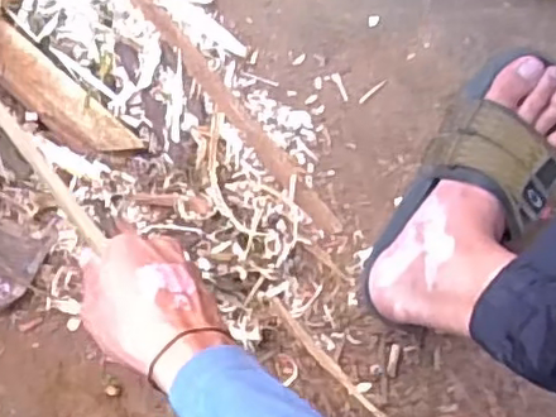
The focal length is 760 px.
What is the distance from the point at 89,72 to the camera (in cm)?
72.3

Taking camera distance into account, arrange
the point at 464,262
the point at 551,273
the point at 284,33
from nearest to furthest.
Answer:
the point at 551,273 < the point at 464,262 < the point at 284,33

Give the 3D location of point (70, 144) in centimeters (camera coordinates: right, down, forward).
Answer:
(-20.0, -6.1, 71.1)

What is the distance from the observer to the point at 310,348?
74.4 centimetres

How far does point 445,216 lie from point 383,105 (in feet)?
0.445

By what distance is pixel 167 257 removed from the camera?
0.495 meters

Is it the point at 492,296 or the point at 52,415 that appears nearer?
the point at 492,296

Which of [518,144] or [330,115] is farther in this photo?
[330,115]

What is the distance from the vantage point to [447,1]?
0.674 meters

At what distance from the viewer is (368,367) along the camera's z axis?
0.748 m

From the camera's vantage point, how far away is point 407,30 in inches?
26.56

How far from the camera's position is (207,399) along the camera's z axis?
1.359ft

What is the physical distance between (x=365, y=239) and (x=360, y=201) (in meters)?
0.036

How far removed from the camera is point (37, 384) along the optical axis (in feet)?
2.141

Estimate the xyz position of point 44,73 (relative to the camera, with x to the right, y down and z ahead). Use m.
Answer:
(-0.226, -0.130, 0.707)

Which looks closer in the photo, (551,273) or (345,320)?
(551,273)

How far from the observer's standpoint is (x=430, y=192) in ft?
2.197

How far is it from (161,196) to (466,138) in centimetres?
28.1

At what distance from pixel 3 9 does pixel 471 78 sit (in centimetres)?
44.8

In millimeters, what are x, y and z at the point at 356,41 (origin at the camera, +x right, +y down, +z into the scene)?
(70, -152, 688)

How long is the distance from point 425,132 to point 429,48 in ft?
0.252

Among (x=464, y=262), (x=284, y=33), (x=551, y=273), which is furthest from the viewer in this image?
(x=284, y=33)

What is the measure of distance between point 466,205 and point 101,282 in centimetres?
29.9
